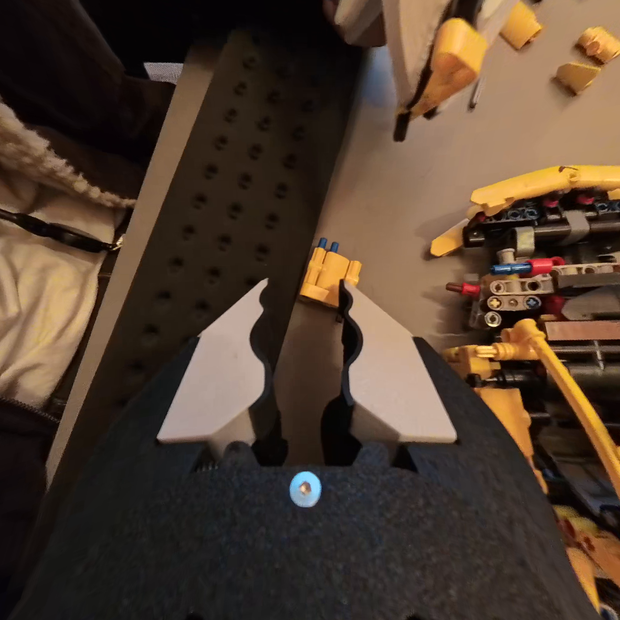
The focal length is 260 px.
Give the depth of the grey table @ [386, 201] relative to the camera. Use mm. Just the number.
175
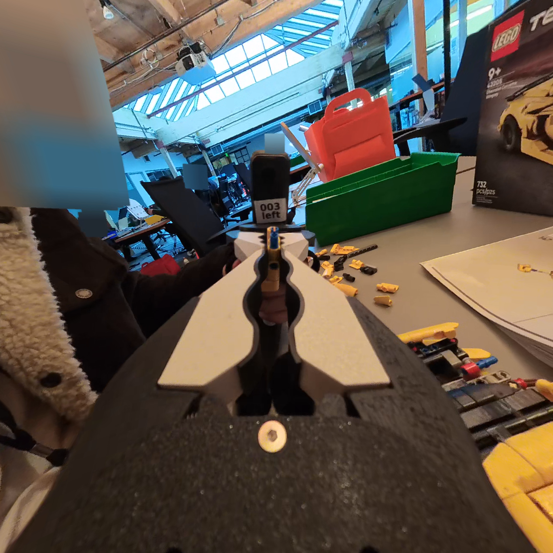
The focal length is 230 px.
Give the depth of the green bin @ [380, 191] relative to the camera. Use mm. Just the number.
443
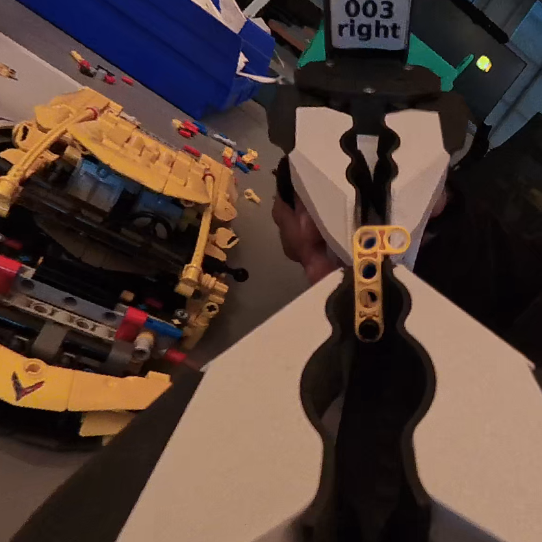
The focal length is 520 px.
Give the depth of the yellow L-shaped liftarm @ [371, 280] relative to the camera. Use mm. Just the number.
132
